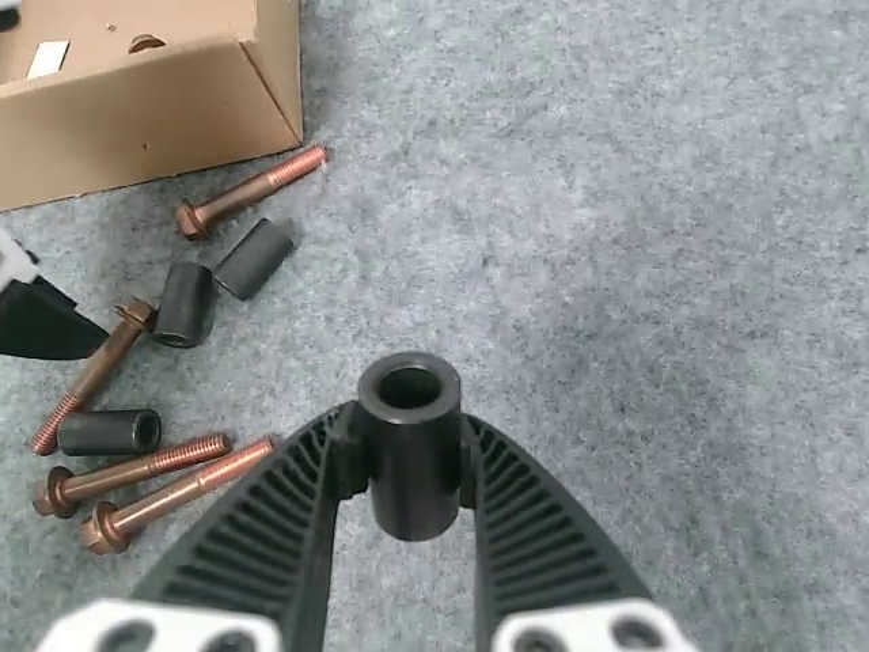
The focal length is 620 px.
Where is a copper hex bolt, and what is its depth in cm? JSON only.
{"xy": [59, 496], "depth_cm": 23.7}
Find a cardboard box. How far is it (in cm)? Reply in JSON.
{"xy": [212, 98], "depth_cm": 25.8}
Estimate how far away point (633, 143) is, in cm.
27.0
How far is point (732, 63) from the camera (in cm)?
27.8
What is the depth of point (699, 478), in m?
0.21
